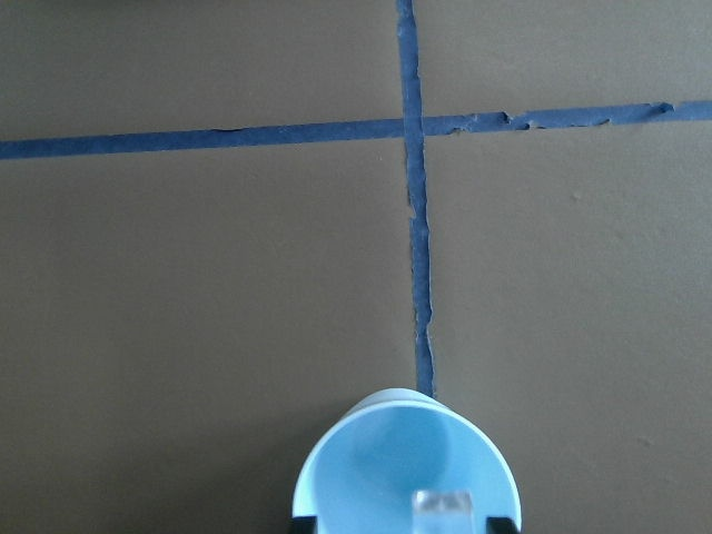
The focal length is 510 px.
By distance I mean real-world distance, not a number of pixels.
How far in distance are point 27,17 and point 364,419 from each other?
0.913 ft

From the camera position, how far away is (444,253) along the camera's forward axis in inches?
10.30

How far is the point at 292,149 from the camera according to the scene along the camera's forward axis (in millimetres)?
267

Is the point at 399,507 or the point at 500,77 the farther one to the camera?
the point at 500,77

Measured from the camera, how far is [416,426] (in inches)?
9.85

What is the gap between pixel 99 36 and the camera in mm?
274

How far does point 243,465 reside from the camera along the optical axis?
25.9 centimetres

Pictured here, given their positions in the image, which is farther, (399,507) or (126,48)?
(126,48)

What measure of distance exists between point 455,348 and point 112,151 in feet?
0.673

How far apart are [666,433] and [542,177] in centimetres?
14.1

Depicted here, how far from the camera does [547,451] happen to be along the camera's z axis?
0.836ft

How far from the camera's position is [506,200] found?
0.859 feet

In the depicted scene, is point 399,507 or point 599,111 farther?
point 599,111

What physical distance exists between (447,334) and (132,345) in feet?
0.529

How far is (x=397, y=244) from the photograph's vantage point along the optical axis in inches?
10.34

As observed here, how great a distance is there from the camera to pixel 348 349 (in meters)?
0.261

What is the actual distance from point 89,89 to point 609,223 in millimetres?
279

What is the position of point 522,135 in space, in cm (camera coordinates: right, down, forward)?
(8.4, -6.7, 26.3)

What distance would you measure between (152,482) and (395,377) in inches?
5.27

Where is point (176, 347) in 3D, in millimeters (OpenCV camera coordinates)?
(-93, 42, 264)

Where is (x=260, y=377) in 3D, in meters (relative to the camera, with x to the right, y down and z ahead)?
(-0.049, 0.057, 0.262)
